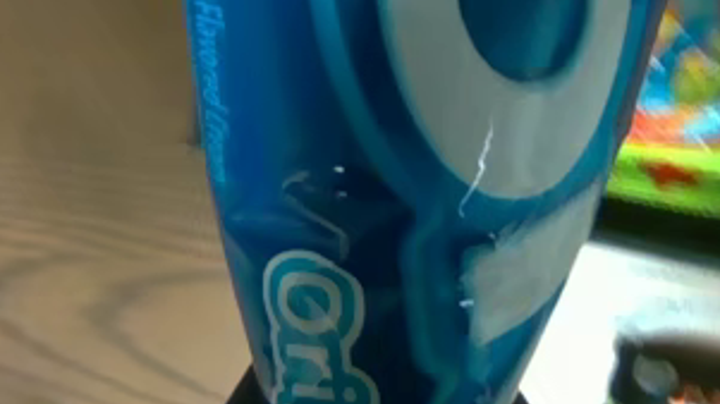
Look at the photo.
Operator: Between the spot at pixel (x=706, y=89) and the spot at pixel (x=486, y=328), which is at greater depth?
[a] the spot at pixel (x=486, y=328)
[b] the spot at pixel (x=706, y=89)
Robot: [b] the spot at pixel (x=706, y=89)
Operator: Give me the depth of the spot at pixel (x=147, y=331).
[a] 70.8 cm
[b] 42.0 cm
Robot: [b] 42.0 cm
Operator: What's the distance from my viewpoint to the spot at pixel (x=362, y=247)?
[a] 5.7 cm
[b] 11.1 cm
Robot: [a] 5.7 cm
Operator: Check whether the spot at pixel (x=659, y=221) lies at a greater depth than the spot at pixel (x=39, y=1).
[a] Yes
[b] No
Robot: [b] No
Operator: How far apart are the spot at pixel (x=39, y=1) and the spot at pixel (x=706, y=89) in real space, point to point?
[a] 15.4 cm
[b] 133.1 cm
[c] 64.8 cm
[d] 31.5 cm
Robot: [d] 31.5 cm
Operator: Camera-to-spot at pixel (x=324, y=173) range?
[a] 3.2 cm
[b] 9.7 cm
[c] 5.5 cm
Robot: [c] 5.5 cm
Operator: Find the real distance, not the image one, between the spot at pixel (x=659, y=221) and the spot at pixel (x=486, y=328).
[a] 2.3 cm
[b] 4.8 cm
[c] 21.7 cm
[d] 10.3 cm
Robot: [c] 21.7 cm
